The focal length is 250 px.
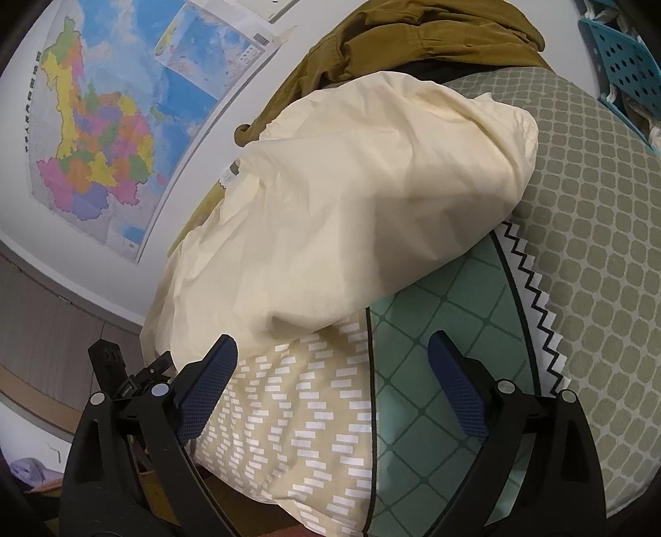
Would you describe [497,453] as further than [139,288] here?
No

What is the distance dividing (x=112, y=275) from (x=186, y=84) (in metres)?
1.008

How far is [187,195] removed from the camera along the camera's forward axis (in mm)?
541

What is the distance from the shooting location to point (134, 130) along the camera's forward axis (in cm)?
35.4

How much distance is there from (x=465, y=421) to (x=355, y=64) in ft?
0.925

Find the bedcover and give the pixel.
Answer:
(599,256)

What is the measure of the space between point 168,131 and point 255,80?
0.213m

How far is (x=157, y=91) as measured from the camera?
0.296m

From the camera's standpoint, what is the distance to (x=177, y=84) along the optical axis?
11.71 inches

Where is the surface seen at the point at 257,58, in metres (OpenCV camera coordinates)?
(-0.118, -0.338, 0.288)

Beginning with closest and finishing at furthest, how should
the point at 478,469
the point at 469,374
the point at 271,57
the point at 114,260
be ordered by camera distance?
the point at 478,469 → the point at 469,374 → the point at 271,57 → the point at 114,260

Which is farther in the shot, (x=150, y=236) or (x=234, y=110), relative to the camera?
(x=150, y=236)

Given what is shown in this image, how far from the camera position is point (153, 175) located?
18.45 inches

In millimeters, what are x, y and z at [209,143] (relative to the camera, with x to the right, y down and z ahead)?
(-246, -256, 423)

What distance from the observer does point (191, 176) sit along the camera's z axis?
0.492 meters

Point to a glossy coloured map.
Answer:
[108, 136]

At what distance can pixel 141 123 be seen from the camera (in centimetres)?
34.5

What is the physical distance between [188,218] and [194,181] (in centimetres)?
14.6

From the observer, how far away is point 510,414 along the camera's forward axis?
0.175ft
